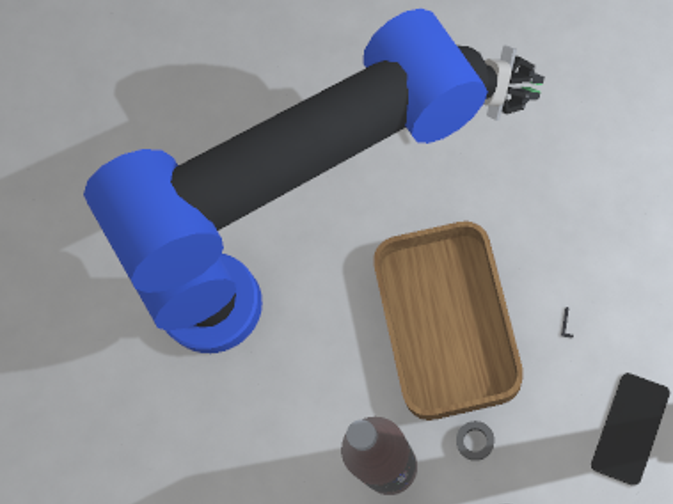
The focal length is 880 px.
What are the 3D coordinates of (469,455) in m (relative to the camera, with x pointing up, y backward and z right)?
(-0.272, -1.144, 0.177)

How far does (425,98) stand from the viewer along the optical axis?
1.05 meters

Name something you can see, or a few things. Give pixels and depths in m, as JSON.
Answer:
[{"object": "tray", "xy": [448, 320], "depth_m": 1.230}, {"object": "phone", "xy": [631, 428], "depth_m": 1.131}]

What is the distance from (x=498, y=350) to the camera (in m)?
1.20

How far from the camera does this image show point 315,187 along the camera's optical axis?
4.385ft

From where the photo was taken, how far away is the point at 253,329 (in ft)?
4.15

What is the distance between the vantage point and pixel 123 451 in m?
1.24

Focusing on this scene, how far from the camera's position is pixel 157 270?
39.27 inches

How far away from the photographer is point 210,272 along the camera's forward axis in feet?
3.58

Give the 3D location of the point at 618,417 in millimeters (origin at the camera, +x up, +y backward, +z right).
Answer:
(-224, -1139, 382)

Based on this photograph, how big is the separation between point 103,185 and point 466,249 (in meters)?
0.51

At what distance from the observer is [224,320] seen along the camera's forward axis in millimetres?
1248
